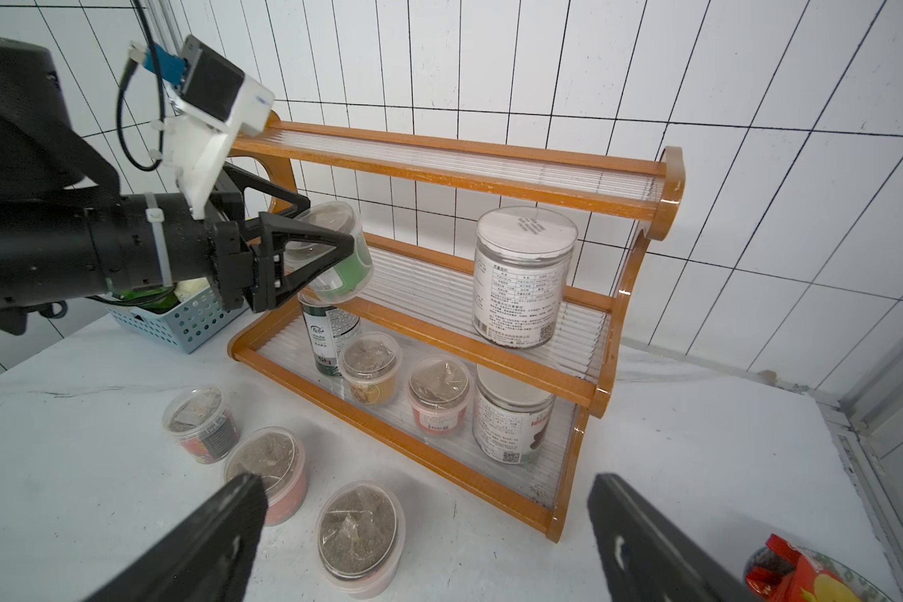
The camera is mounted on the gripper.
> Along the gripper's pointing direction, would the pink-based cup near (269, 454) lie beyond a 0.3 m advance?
No.
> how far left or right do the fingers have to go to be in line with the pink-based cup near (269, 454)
Left by 0.165 m.
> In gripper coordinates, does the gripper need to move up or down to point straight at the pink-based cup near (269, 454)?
Down.
